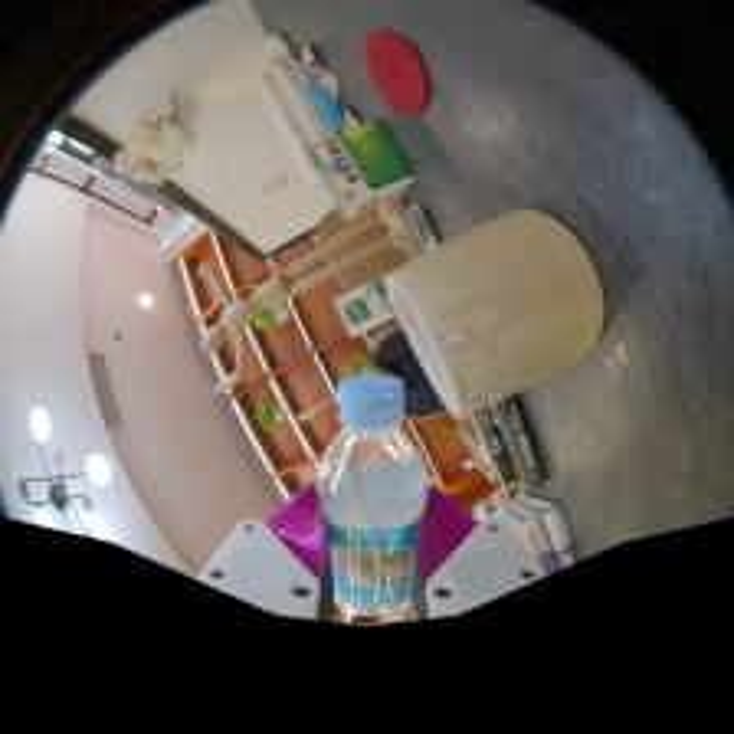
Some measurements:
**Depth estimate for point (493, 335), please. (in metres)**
0.10 metres

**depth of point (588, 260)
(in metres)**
0.09 metres

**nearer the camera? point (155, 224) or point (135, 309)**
point (135, 309)

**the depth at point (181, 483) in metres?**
1.52 metres

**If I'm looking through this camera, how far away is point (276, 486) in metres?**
2.32 metres

